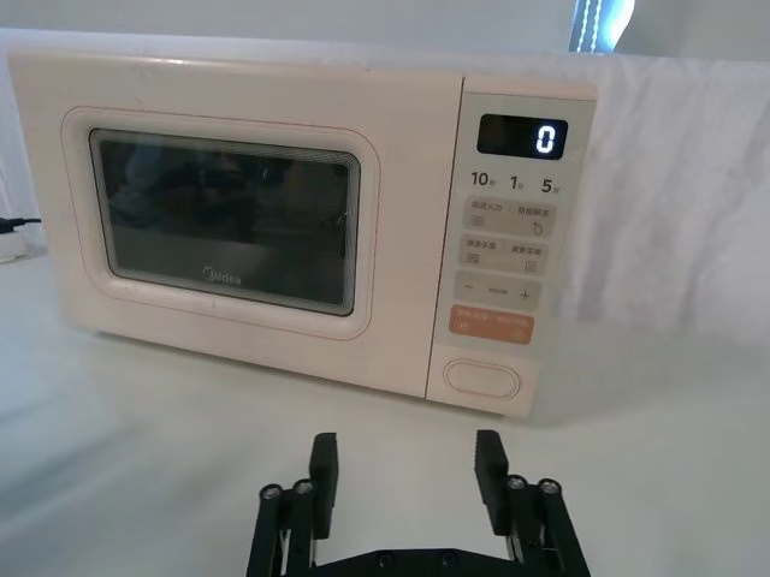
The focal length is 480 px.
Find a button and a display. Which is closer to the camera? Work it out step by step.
Button: pixel (485, 379), depth ≈ 35.7 cm
Display: pixel (522, 137), depth ≈ 29.0 cm
Depths: 29.0 < 35.7
Closer: display
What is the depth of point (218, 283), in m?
0.396
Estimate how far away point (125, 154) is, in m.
0.368
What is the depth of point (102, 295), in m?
0.425
